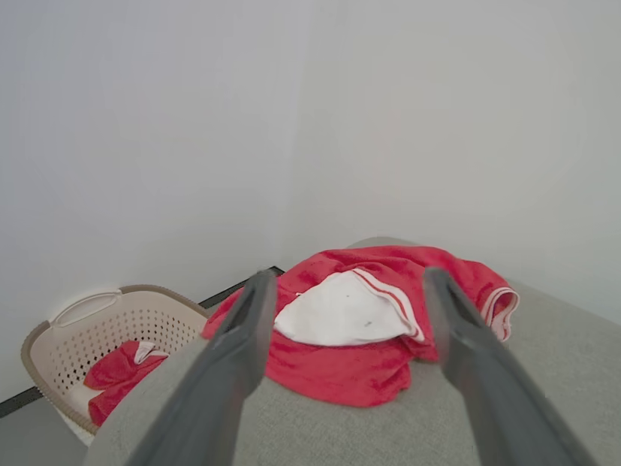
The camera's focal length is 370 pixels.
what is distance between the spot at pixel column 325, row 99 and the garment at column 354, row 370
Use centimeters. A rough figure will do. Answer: 60
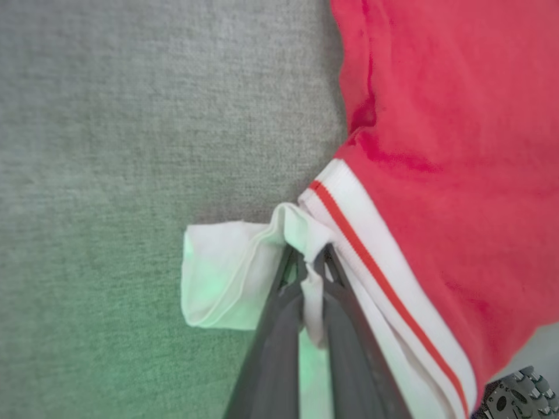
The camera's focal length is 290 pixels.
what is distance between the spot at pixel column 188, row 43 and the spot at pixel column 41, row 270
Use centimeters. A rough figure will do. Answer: 8
